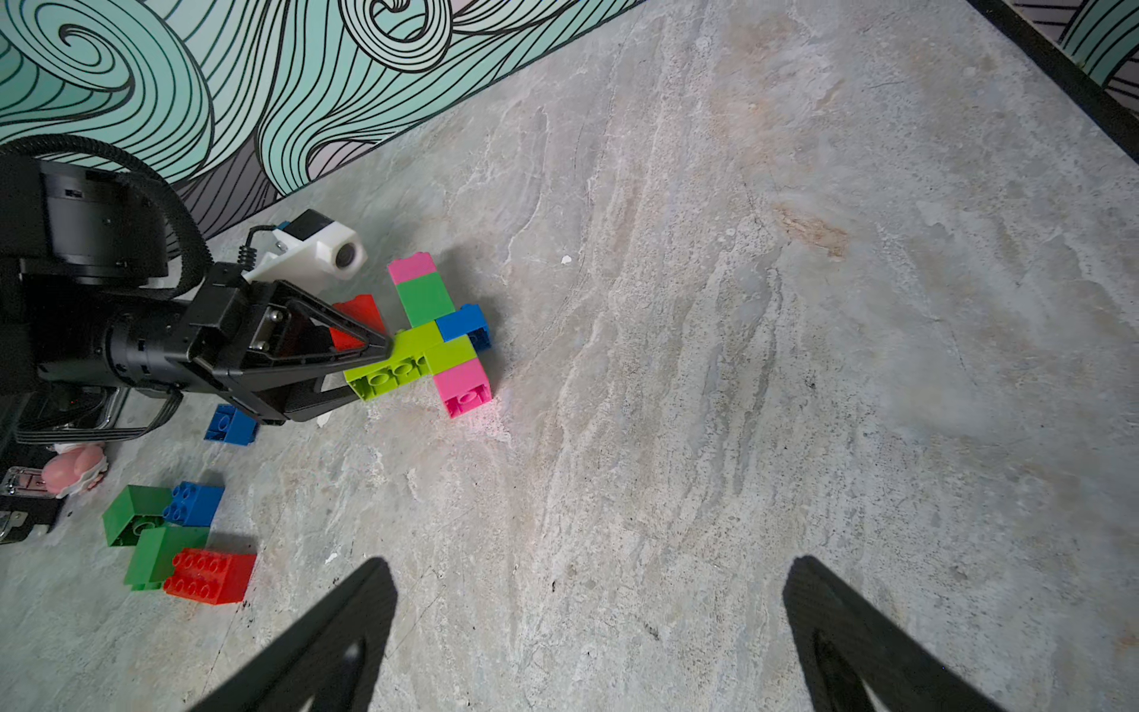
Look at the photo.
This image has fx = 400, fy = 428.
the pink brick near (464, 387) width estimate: 32 millimeters.
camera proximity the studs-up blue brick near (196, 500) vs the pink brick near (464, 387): The pink brick.
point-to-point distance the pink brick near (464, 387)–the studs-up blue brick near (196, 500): 277 millimeters.
